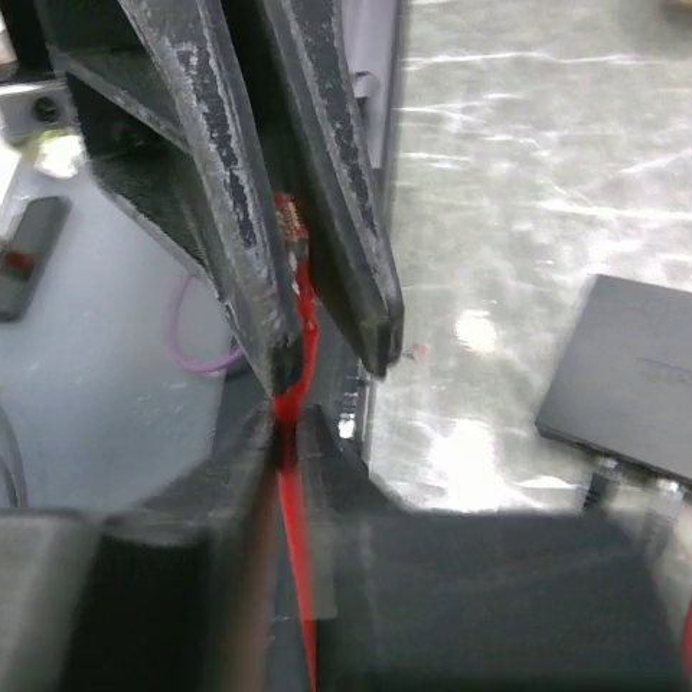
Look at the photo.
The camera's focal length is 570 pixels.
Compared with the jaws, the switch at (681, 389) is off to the right.
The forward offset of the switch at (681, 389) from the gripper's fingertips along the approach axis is 87 mm.
